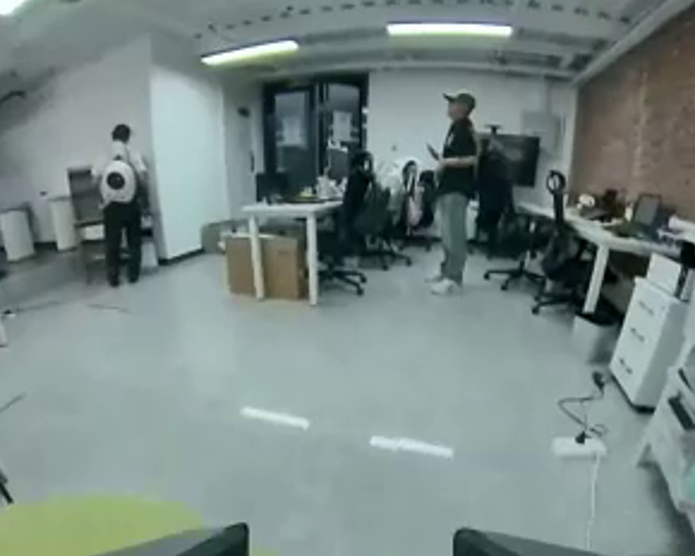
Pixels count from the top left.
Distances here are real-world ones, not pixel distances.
| the point at column 283, row 89 to the point at column 382, row 248 straight line | 3.27 metres |
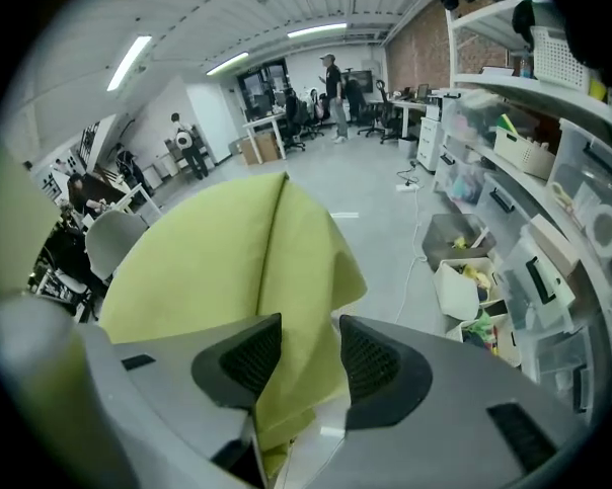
| the point at column 442, row 209 to the point at column 405, row 298 straight line | 0.91 metres |
